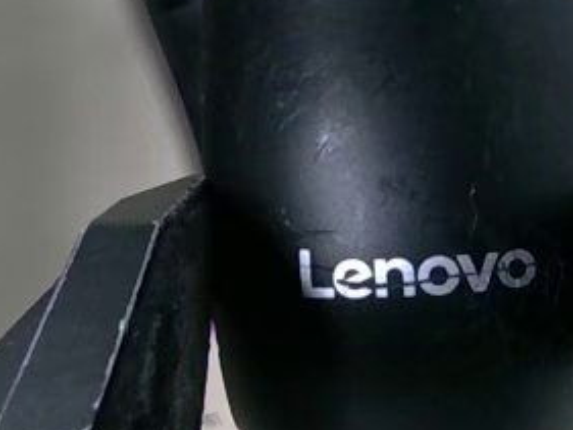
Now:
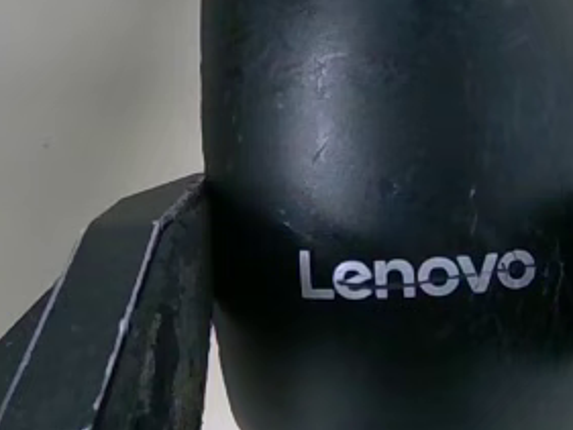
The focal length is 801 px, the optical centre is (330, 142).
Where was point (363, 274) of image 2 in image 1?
moved
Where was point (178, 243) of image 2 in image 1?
on the gripper
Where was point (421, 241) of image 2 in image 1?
moved
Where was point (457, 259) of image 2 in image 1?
moved
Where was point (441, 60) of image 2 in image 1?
moved
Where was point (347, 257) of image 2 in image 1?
moved
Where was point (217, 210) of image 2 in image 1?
on the gripper
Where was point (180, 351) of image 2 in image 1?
on the gripper
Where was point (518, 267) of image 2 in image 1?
moved
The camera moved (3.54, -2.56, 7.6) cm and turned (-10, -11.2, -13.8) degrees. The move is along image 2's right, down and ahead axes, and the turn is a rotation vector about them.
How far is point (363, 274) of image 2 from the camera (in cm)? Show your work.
In image 1: it moved, so can't triangulate
Estimated depth ≈ 8.6 cm
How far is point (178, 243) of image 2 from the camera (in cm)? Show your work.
In image 1: it moves with the camera, so can't triangulate
Estimated depth ≈ 8.1 cm
